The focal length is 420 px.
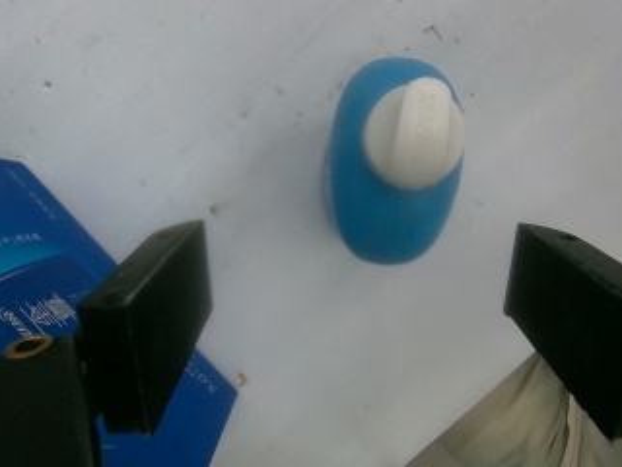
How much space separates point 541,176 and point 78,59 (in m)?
0.36

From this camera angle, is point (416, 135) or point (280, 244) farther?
point (280, 244)

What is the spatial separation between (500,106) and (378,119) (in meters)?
0.23

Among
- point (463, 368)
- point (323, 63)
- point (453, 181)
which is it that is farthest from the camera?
point (463, 368)

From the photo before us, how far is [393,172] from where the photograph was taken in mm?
136

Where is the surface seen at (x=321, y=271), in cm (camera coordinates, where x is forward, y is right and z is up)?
(33.0, 0.8, -3.0)

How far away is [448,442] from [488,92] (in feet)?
1.19

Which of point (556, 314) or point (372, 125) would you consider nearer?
point (556, 314)

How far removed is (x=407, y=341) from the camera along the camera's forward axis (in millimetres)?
335

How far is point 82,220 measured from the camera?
32.7 centimetres

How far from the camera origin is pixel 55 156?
0.32m

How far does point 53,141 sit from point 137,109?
69 mm

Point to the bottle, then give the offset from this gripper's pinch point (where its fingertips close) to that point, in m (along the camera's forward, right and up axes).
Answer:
[391,199], offset (0.037, 0.017, 0.020)

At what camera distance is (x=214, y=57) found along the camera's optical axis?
31.6cm

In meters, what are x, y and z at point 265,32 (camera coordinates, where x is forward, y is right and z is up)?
(0.314, -0.034, 0.150)

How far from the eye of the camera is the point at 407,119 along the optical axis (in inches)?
5.03

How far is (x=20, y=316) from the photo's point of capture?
0.21 m

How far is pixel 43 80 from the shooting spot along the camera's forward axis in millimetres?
319
